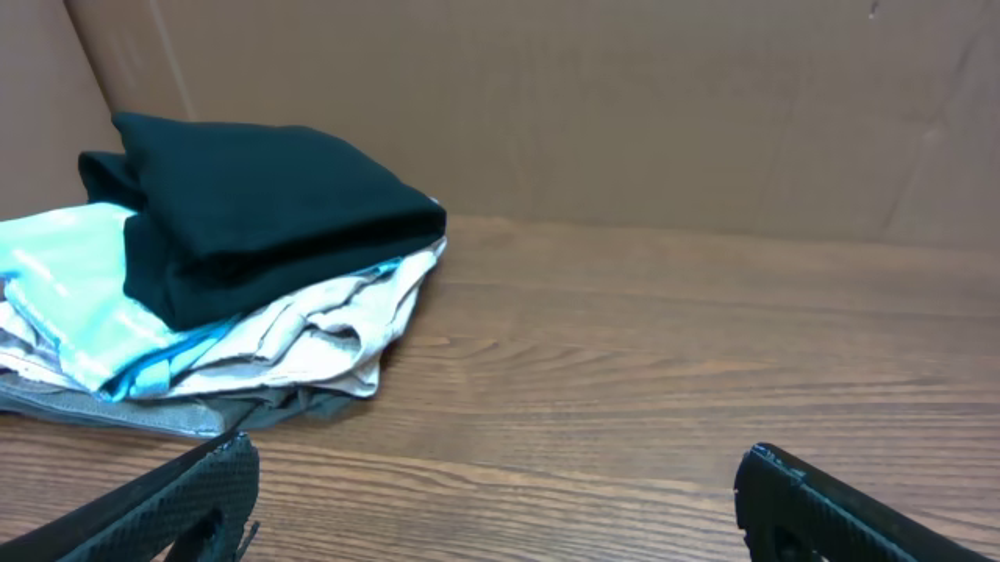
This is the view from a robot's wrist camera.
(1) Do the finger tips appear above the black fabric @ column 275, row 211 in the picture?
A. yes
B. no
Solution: B
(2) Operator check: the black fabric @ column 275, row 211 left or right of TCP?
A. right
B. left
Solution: B
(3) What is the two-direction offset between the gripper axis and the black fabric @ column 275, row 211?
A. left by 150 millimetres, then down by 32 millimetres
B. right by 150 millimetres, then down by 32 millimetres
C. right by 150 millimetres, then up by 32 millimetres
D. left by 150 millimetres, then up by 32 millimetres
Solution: A
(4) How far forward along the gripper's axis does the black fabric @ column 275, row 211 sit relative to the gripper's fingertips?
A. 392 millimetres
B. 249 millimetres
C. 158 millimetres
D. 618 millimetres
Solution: B
